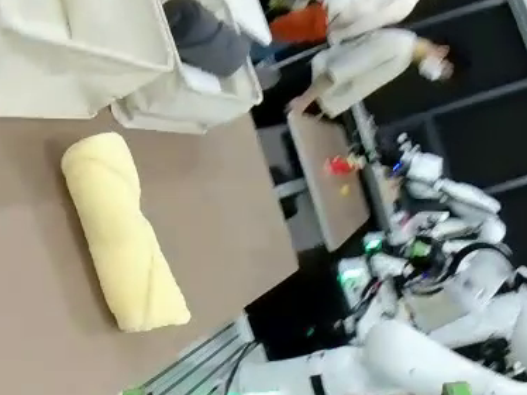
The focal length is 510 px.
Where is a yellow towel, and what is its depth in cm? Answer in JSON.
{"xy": [124, 250], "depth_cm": 50.8}
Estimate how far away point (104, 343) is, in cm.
51.1
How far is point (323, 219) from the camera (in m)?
2.10
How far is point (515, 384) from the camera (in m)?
0.84
